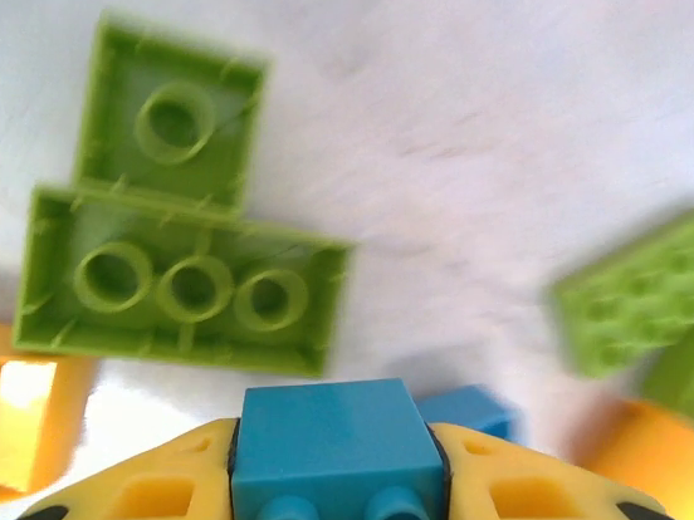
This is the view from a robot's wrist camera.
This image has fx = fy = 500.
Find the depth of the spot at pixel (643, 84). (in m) 0.15 m from the camera.
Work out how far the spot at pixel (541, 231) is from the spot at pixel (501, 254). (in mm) It comes to 15 mm.
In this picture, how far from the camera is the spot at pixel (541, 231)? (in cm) Estimated at 15 cm.
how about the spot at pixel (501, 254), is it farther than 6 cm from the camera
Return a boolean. True
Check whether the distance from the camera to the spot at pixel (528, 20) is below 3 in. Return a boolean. False
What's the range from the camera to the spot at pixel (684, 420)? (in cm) Close to 15 cm.
